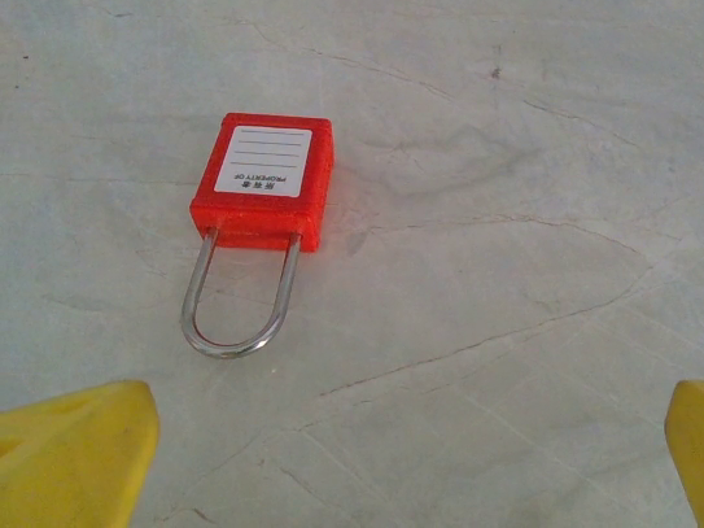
Please estimate how far the padlock near (263, 190) lies ahead of the gripper tips along its pointing axis. -> The axial distance from the jaws to the padlock near (263, 190) is 3.2 inches.
Say whether the arm needs to shift left or right to align with the padlock near (263, 190). -> In the photo, the padlock near (263, 190) is found to the left of the gripper.
Tell me whether the padlock near (263, 190) is above or below the gripper axis in the wrist view, and how far. -> Seen from the wrist camera, the padlock near (263, 190) sits off the gripper axis vertically, at 0.4 inches up.
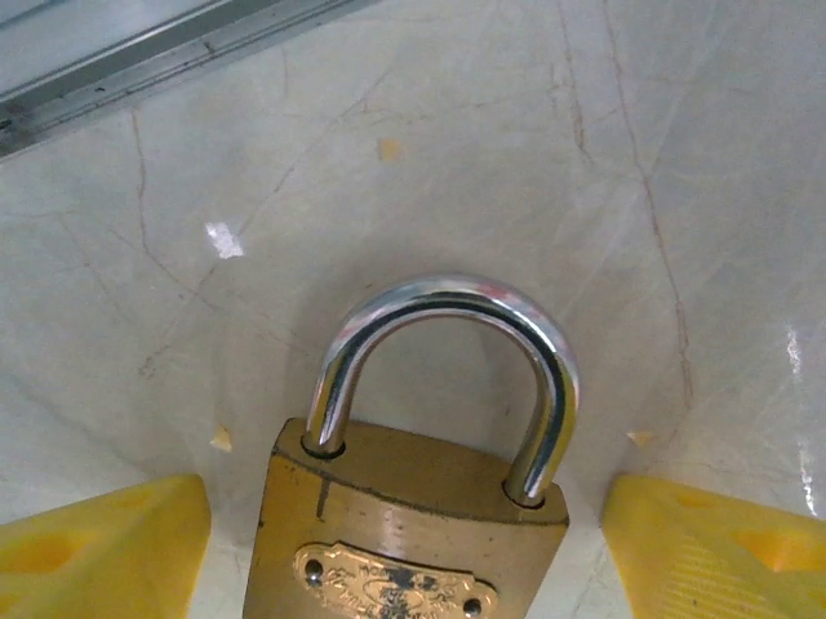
Tell me whether the steel shackle near (480, 299) is above or below the gripper axis in the wrist view, and how far. -> Seen from the wrist camera, the steel shackle near (480, 299) sits off the gripper axis vertically, at 1.7 inches up.
